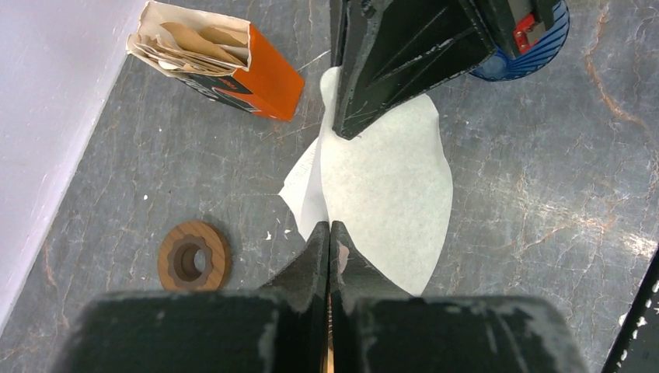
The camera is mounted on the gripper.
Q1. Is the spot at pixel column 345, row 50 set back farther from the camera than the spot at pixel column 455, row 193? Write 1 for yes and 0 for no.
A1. 0

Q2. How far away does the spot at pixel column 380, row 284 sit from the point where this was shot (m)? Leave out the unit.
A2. 0.082

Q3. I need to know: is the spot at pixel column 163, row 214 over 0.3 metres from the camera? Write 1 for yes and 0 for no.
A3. 1

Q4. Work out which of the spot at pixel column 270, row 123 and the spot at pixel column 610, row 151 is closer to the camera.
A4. spot at pixel column 610, row 151

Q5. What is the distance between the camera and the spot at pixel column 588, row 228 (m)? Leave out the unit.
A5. 0.312

